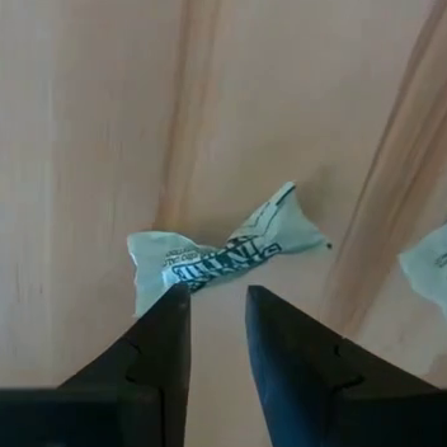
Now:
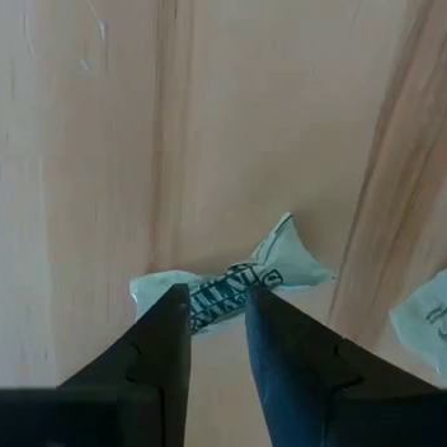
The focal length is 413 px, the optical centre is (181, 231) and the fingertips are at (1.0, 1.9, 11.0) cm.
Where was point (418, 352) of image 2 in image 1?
[426, 295]
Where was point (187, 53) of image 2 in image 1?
out of view
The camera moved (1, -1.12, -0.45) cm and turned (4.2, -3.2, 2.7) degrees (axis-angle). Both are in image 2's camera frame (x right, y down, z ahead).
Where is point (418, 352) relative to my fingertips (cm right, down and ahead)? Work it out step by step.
Same point in image 1: (426, 295)
Lens distortion: small
Without the rotation = (426, 295) rotated by (-4.2, 3.2, -2.7) degrees = (466, 316)
Shift in x = 466 - 418 = 48 px
Pixels from centre = 466 - 181 = 285 px
Depth = (focal length × move right - pixels from centre × move ahead) / shift = (413 × 1 - 285 × (-0.45)) / 48 = (413 - (-128.25)) / 48 = 541.25 / 48 = 11.3 cm
Right of the camera = (x - centre x) × depth / focal length = (418 - 181) × 11.3 / 413 = 6.5 cm
Down from the camera = (y - centre y) × depth / focal length = (352 - 231) × 11.3 / 413 = 3.3 cm
From the fingertips = (right, down, depth) - fingertips = (6.5, 3.3, 11.3) - (1.0, 1.9, 11.0) = (5.5, 1.4, 0.3) cm
Between the fingers? no
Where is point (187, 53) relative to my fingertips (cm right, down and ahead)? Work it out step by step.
Same point in image 1: out of view, so can't triangulate
Depth ≈ 9.8 cm
Right of the camera = (x - centre x) × depth / focal length = (187 - 181) × 9.8 / 413 = 0.1 cm
Down from the camera = (y - centre y) × depth / focal length = (53 - 231) × 9.8 / 413 = -4.2 cm
From the fingertips = (right, down, depth) - fingertips = (0.1, -4.2, 9.8) - (1.0, 1.9, 11.0) = (-0.9, -6.1, -1.2) cm
Between the fingers? no
